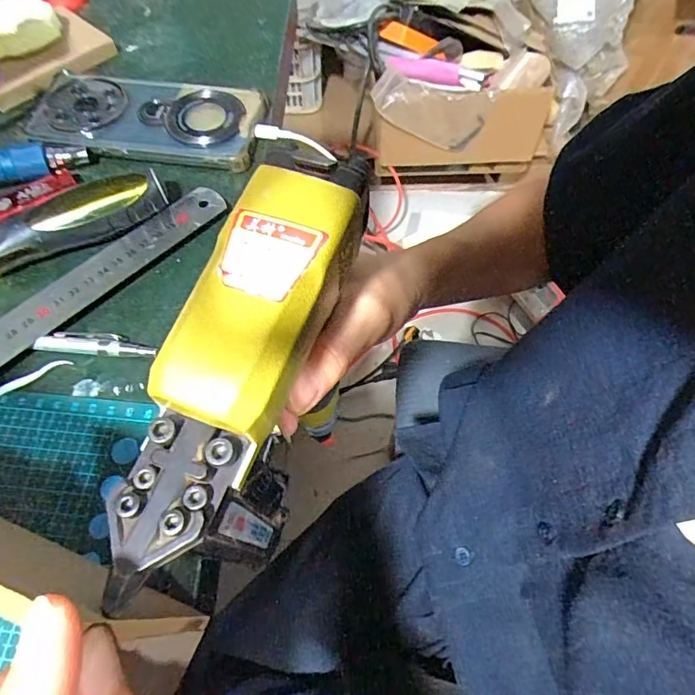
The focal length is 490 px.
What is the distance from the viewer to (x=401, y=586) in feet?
1.230

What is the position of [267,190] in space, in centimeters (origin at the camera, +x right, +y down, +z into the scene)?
(-2.6, -5.2, 16.2)

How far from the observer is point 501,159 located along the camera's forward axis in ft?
3.749

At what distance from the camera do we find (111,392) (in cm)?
27.0

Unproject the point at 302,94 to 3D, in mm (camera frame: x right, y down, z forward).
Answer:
(-118, -663, 1283)

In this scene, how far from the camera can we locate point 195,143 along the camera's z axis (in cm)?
34.5

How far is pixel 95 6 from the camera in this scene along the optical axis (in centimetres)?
45.2

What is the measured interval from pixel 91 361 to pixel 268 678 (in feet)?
0.825

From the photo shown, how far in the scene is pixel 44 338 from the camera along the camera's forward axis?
27.7 cm

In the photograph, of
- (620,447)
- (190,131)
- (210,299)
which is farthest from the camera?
(190,131)

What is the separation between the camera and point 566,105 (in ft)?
3.868

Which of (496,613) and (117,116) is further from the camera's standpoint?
(117,116)

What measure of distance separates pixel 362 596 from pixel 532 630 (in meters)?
0.127

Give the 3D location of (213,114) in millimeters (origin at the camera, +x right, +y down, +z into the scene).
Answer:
(-98, -171, 360)

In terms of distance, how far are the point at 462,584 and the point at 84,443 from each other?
24.9 cm

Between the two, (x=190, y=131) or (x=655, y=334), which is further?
(x=190, y=131)

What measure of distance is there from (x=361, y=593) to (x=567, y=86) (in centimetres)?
121.7

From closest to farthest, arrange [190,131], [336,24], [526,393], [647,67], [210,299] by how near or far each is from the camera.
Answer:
1. [210,299]
2. [526,393]
3. [190,131]
4. [336,24]
5. [647,67]

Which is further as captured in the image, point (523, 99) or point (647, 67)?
point (647, 67)

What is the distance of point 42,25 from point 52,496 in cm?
37.3

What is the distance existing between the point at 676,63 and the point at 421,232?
72.2 cm

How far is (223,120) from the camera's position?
35.3 cm

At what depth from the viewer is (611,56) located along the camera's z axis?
1.134 metres
